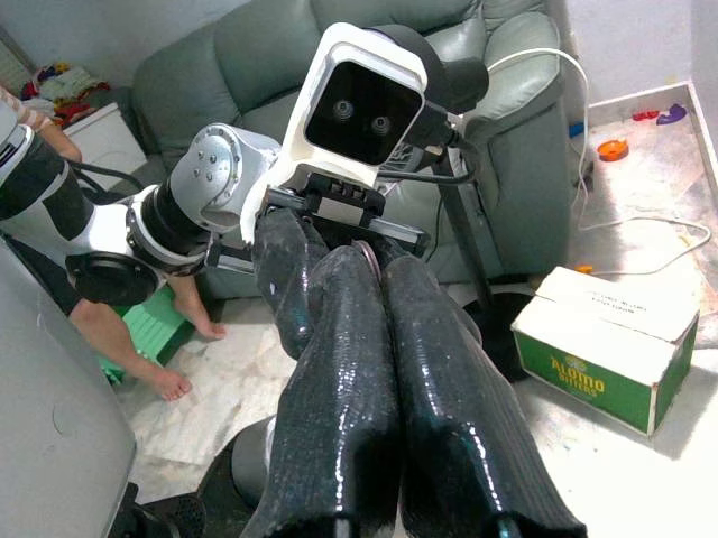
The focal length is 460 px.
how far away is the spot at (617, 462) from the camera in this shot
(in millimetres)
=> About 799 mm
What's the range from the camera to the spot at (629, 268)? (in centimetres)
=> About 99.4 cm
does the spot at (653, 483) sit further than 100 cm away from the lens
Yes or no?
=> No
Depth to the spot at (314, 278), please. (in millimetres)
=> About 92 mm
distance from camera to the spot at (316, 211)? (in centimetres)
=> About 18.3 cm
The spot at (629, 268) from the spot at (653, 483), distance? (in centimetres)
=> About 43.9 cm
